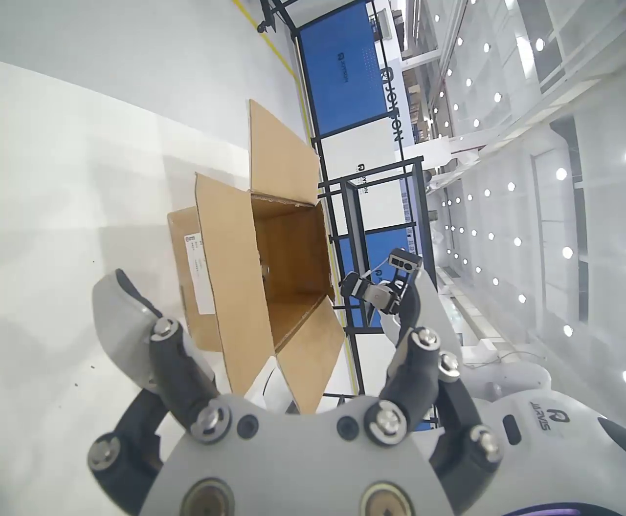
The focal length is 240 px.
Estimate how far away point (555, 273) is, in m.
3.519
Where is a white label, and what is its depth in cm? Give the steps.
Position in the image: (203, 292)
Opposite edges: (191, 234), (207, 314)
Apparent size = sqrt((207 - 191)**2 + (314 - 234)**2) = 82 px
Real size ~ 12.8 cm
Distance from the camera = focal length * real size / apparent size = 240 * 12.8 / 82 = 37.5 cm
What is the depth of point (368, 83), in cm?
287.3
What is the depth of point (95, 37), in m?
0.842
